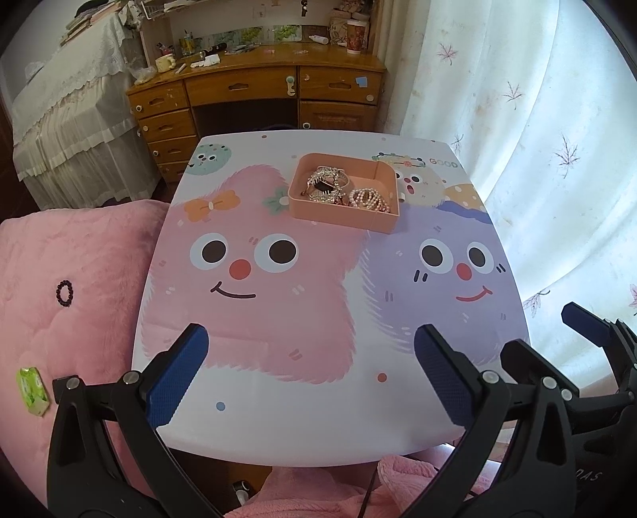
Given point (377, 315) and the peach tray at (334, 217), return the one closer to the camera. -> point (377, 315)
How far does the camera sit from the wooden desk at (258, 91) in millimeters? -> 847 mm
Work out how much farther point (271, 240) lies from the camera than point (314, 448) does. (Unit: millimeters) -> 155 mm
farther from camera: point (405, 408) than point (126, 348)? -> no
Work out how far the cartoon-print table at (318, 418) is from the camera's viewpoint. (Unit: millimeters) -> 254 mm
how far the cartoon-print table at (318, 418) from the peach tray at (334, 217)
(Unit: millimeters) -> 299 mm
